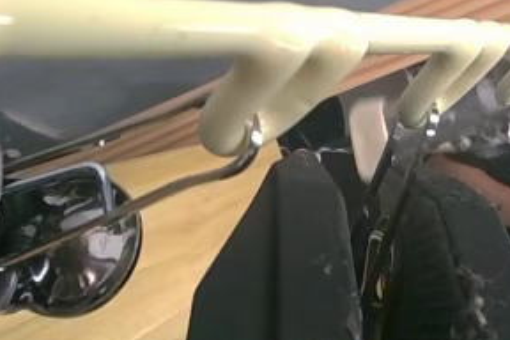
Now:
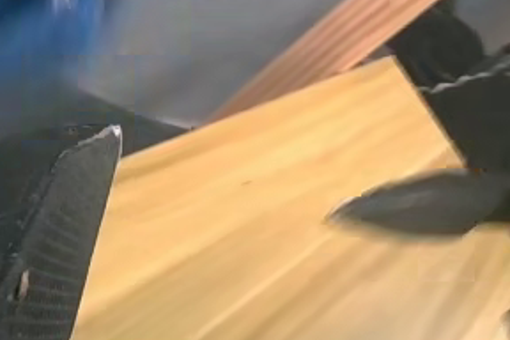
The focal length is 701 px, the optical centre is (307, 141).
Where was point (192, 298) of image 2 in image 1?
out of view
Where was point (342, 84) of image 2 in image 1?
hidden
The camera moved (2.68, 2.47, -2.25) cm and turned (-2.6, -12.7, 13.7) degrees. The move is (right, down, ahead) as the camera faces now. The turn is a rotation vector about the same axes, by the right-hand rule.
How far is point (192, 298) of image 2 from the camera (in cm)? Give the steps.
Match in image 1: out of view, so can't triangulate
Depth: about 36.1 cm
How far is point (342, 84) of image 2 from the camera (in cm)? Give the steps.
Match in image 1: hidden, so can't triangulate
Depth: about 55.5 cm
